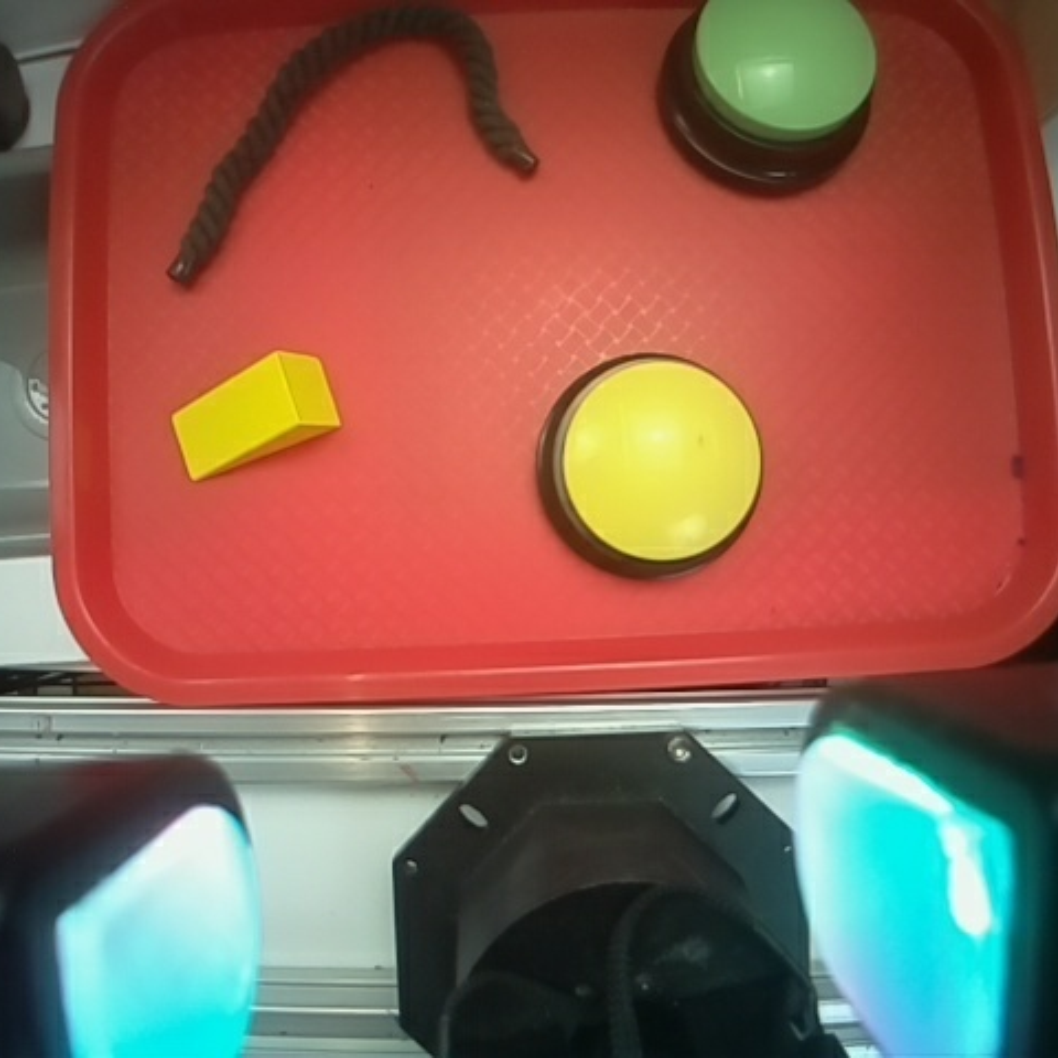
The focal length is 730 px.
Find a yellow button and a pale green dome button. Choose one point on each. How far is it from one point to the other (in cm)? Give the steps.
Yellow button: at (653, 463), depth ≈ 27.3 cm
Pale green dome button: at (774, 69), depth ≈ 28.0 cm
Difference across the image ≈ 16.8 cm
Depth difference = 28.0 − 27.3 = 0.7 cm
Total distance = √(difference across the image² + depth difference²) = √(16.8² + 0.7²) = 16.8 cm
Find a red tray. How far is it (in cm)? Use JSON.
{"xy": [523, 594], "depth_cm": 30.3}
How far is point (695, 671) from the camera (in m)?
0.292
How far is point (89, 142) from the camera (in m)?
0.301
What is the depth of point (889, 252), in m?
0.310
